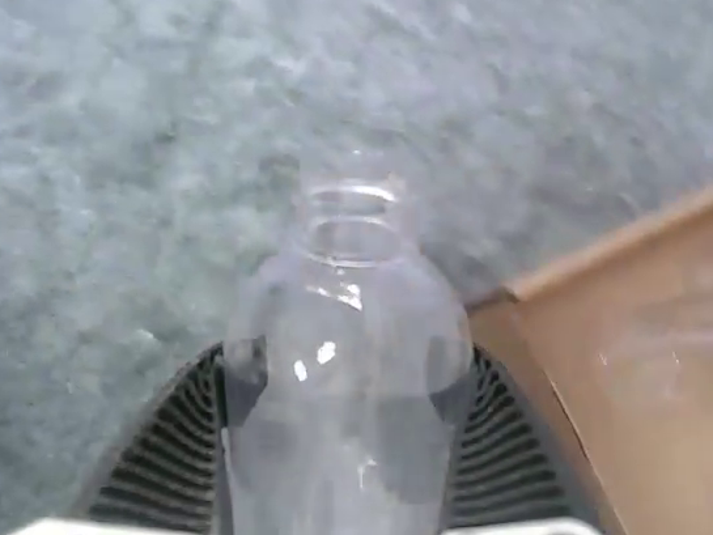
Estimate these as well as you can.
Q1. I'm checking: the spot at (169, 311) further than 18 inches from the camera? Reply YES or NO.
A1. NO

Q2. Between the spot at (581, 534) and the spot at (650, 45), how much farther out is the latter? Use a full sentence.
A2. Seen from the camera, the spot at (650, 45) lies further off than the spot at (581, 534) by about 7.7 inches.

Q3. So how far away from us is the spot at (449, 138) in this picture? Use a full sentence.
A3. The depth of the spot at (449, 138) is 9.5 inches.

